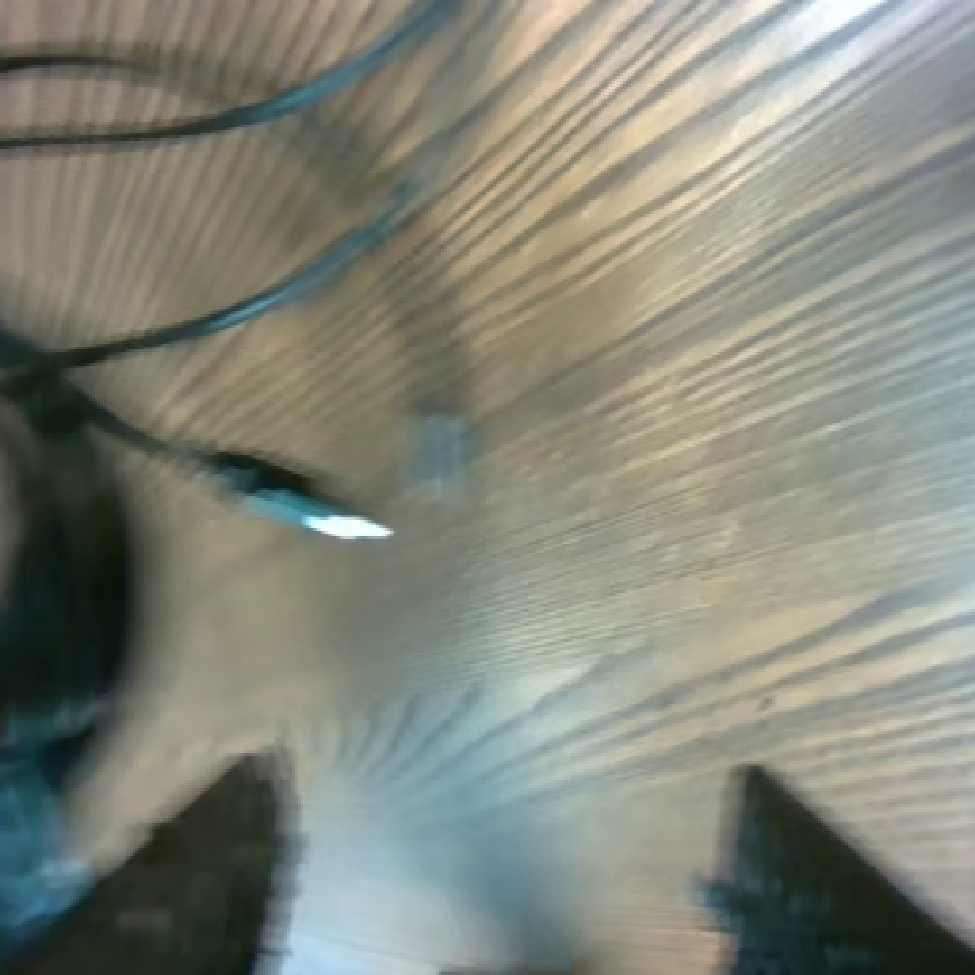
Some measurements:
Prompt: Should the TCP slide left or right to align with the small plug?
Response: Left.

Prompt: How much approach distance remains between the fingertips and the small plug?
Response: 9.5 in.

